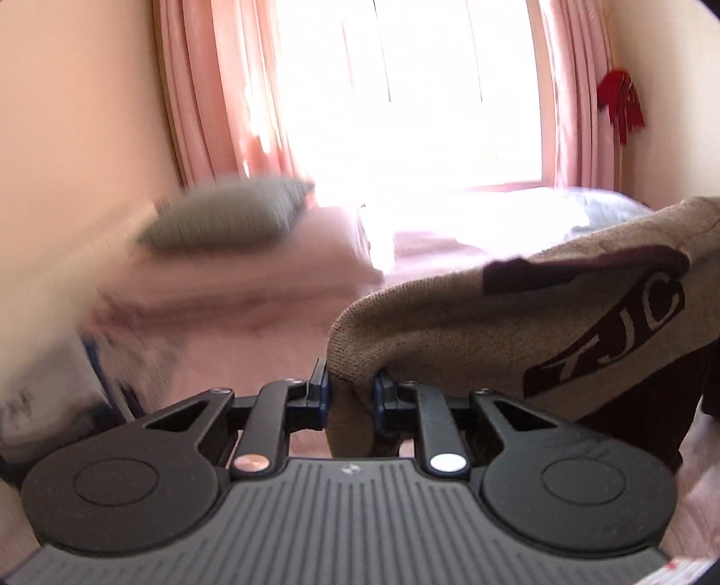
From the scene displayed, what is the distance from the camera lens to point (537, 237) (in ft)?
3.014

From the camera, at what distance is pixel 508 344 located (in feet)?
0.405

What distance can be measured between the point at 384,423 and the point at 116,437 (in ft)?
0.247

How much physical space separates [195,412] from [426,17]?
8.784ft

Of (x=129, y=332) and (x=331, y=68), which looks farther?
(x=331, y=68)

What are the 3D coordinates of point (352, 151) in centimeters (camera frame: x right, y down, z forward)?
(0.9, -67.5, 160.4)

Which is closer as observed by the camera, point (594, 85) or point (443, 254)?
point (443, 254)

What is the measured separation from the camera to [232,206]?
2.227 feet

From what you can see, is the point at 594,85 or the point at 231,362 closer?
the point at 231,362

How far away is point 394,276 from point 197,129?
137.5 centimetres

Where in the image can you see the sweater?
(518,315)

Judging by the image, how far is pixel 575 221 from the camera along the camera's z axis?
97.2 cm

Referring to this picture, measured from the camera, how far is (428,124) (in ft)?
7.230

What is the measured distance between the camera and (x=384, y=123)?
215.8cm

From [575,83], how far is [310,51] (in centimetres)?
147.1

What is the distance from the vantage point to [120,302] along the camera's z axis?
696mm

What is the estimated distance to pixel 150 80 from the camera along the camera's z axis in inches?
53.81

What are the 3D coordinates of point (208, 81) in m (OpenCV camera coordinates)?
(-0.727, -1.040, 1.374)
